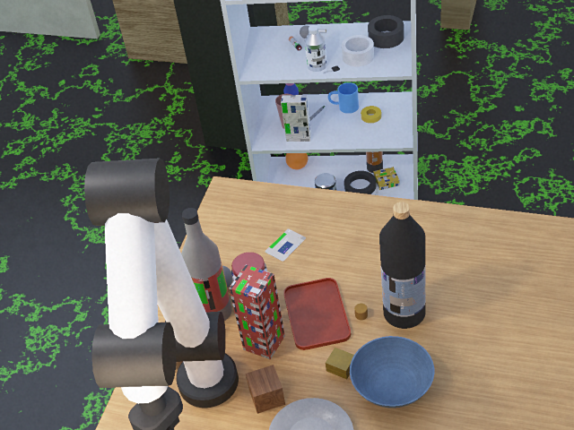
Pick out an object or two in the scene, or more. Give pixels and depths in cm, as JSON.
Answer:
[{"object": "bowl", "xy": [392, 371], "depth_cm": 188.5}, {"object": "bottle", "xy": [204, 266], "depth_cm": 189.0}]

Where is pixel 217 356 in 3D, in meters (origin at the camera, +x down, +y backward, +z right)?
(0.265, -1.774, -0.130)

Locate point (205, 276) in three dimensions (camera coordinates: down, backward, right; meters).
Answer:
(0.123, -1.910, -0.163)

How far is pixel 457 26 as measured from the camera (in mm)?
4064

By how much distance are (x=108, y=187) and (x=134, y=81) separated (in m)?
2.808

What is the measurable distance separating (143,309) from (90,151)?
99.02 inches

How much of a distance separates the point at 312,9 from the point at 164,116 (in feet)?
3.009

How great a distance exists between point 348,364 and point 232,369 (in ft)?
0.753

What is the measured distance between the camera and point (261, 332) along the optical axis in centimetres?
188.2

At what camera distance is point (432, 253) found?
209.4cm

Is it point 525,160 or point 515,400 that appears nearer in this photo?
point 515,400

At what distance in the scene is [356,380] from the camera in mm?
1846

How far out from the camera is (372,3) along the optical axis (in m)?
4.285

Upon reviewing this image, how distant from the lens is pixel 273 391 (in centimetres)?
182.1

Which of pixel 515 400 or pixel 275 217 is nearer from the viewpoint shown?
pixel 515 400

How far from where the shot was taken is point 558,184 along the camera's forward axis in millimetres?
3368

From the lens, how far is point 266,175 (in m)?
3.513

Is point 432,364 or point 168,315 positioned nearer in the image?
point 168,315
